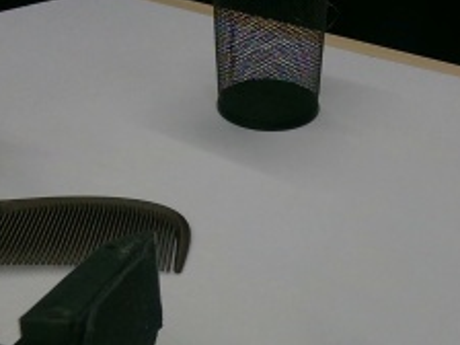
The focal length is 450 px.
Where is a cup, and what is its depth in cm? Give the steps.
Location: (267, 62)
Endpoints: (216, 57), (321, 57)
Apparent size = 321 - 216 = 105 px
Actual size ~ 7.5 cm
Distance from the camera = focal length * actual size / apparent size = 450 * 7.5 / 105 = 32.1 cm
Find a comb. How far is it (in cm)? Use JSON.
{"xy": [77, 231], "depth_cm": 23.6}
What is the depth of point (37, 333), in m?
0.06
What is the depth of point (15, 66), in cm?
40.2
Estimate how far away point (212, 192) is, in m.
0.28
